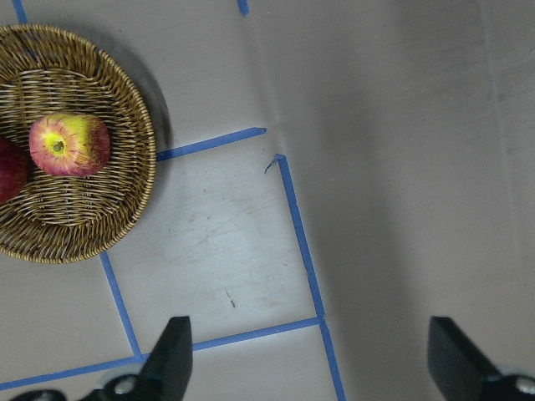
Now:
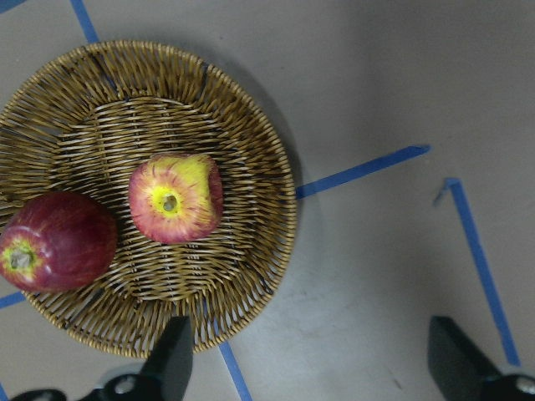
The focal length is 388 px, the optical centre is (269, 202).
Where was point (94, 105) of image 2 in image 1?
[19, 70]
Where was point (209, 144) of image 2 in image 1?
[104, 109]
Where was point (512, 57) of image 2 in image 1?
[325, 71]
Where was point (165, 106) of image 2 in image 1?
[73, 77]
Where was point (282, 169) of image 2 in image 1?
[147, 132]
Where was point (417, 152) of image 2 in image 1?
[257, 132]
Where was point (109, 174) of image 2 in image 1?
[27, 124]
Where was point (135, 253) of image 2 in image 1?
[42, 187]
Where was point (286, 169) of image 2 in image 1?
[150, 132]
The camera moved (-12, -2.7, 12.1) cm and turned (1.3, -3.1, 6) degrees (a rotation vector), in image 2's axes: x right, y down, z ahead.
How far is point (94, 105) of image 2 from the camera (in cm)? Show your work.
In image 1: (19, 70)
Lens distortion: small
Corrected for the turn = (19, 70) rotated by (-1.3, 3.1, -6) degrees = (38, 109)
Disparity in x = 38 - 94 = -56 px
Pixels from centre = 38 - 269 = -231 px
Depth = (focal length * move right - pixels from centre * move ahead) / disparity = (388 * (-12) - (-231) * 12.1) / (-56) = (-4656 - (-2795.1)) / (-56) = -1860.9 / (-56) = 33.2 cm
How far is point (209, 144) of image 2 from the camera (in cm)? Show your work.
In image 1: (104, 109)
Lens distortion: small
Corrected for the turn = (104, 109) rotated by (-1.3, 3.1, -6) degrees = (121, 136)
Disparity in x = 121 - 209 = -88 px
Pixels from centre = 121 - 269 = -148 px
Depth = (focal length * move right - pixels from centre * move ahead) / disparity = (388 * (-12) - (-148) * 12.1) / (-88) = (-4656 - (-1790.8)) / (-88) = -2865.2 / (-88) = 32.6 cm
